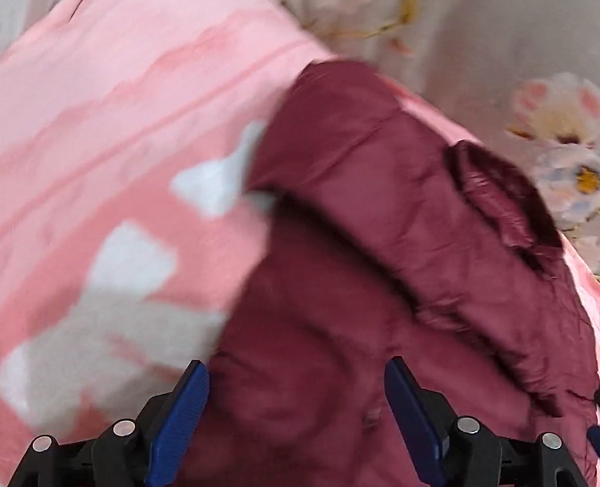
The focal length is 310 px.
Q1. hey which is further back, point (54, 351) or the pink blanket @ (47, 151)
A1. The pink blanket @ (47, 151)

Q2. Order point (125, 82) and point (289, 242) by distance to the camera: which is closest?
A2. Point (289, 242)

Q3. Is point (424, 71) nearer the camera than point (332, 388) is?
A3. Nope

Q4. Not the pixel distance, the real one: how far is the pink blanket @ (47, 151) from point (125, 82)? Use metres.
A4. ~0.109 m

Q5. What's the depth to point (206, 142)? Use metres.
A5. ~0.220 m

Q6. is point (524, 149) further away than 1 m from cam
A6. Nope

